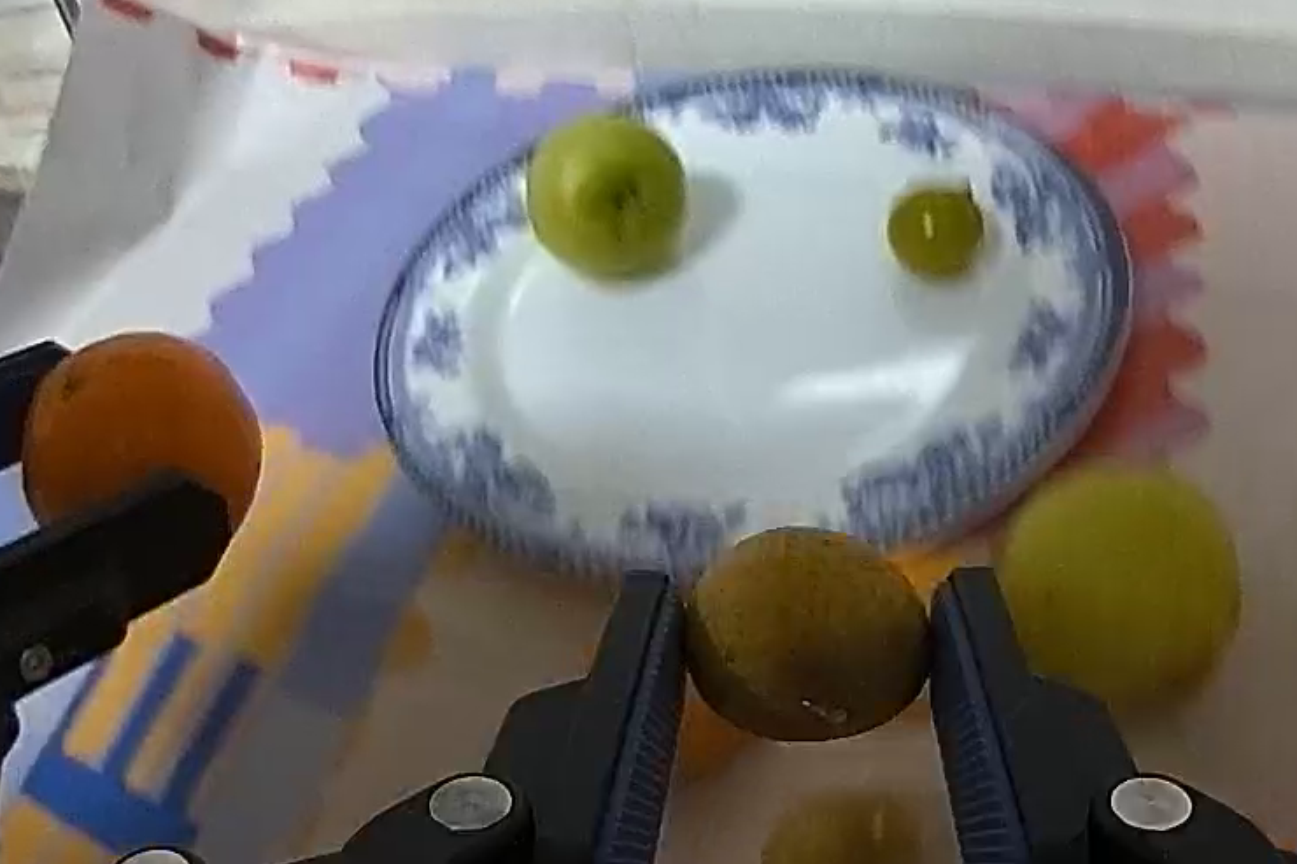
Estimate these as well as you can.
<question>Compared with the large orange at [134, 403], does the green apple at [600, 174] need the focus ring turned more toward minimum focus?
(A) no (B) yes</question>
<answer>(A)</answer>
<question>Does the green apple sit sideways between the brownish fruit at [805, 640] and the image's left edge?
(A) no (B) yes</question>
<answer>(B)</answer>
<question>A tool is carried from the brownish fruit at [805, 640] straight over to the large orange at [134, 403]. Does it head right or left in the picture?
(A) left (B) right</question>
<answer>(A)</answer>
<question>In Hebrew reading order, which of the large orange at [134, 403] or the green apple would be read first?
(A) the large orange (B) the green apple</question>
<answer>(B)</answer>
